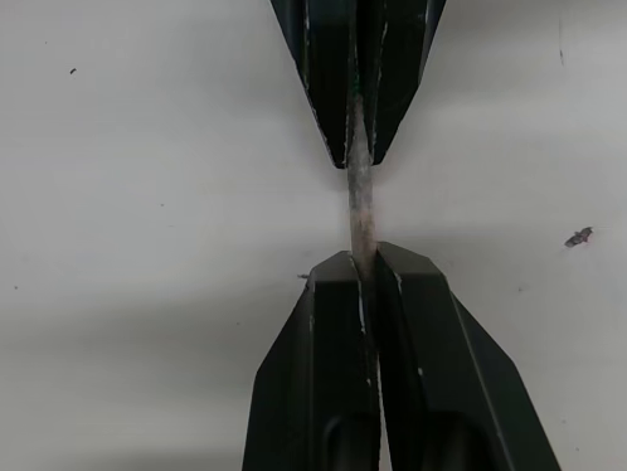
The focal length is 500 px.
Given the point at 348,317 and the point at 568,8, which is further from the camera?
the point at 568,8

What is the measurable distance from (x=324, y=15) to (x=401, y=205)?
0.141 ft

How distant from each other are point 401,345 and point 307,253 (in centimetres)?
3.8

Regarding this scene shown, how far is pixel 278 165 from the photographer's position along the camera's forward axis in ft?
0.342

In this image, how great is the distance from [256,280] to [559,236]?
65 millimetres

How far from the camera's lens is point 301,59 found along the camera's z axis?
0.271 ft

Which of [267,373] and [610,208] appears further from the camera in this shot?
[610,208]

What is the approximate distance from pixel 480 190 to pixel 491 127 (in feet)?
0.047

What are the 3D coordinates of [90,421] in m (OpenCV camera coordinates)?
(-0.044, 0.037, 0.098)

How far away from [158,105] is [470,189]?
0.229 ft

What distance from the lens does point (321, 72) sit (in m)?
0.081

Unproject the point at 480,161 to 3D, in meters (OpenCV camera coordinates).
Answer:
(0.036, -0.016, 0.106)

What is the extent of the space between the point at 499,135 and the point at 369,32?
0.140 ft

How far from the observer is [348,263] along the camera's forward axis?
87mm

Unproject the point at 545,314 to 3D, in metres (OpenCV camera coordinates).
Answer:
(0.048, 0.016, 0.102)

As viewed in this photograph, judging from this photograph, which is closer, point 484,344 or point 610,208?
point 484,344

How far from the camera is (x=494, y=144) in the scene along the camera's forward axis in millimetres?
107

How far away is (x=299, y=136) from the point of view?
10.4cm

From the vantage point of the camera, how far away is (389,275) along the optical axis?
3.12 inches

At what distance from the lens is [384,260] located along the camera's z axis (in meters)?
0.084

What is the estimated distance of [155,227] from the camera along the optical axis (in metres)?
0.104
